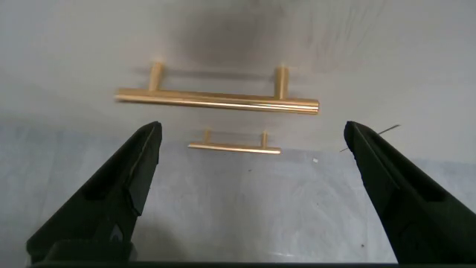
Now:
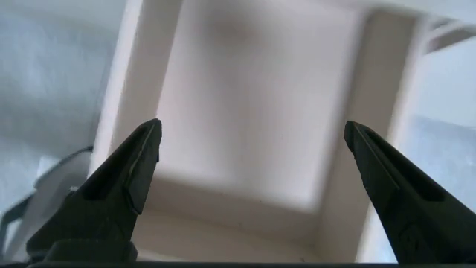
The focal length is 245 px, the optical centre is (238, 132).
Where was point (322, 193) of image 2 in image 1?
out of view
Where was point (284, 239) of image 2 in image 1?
out of view
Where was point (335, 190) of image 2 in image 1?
out of view
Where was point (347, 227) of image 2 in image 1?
out of view
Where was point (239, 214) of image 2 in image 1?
out of view
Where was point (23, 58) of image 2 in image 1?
out of view
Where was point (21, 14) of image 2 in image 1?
out of view
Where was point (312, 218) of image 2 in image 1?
out of view
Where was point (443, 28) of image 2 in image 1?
out of view
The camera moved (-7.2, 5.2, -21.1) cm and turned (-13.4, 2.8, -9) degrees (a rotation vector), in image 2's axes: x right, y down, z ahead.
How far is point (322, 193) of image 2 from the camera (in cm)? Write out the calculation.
Match in image 1: out of view, so can't triangulate
Depth by eye ~ 43.6 cm
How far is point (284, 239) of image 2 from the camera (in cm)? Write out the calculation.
Match in image 1: out of view, so can't triangulate
Depth by eye ~ 44.9 cm
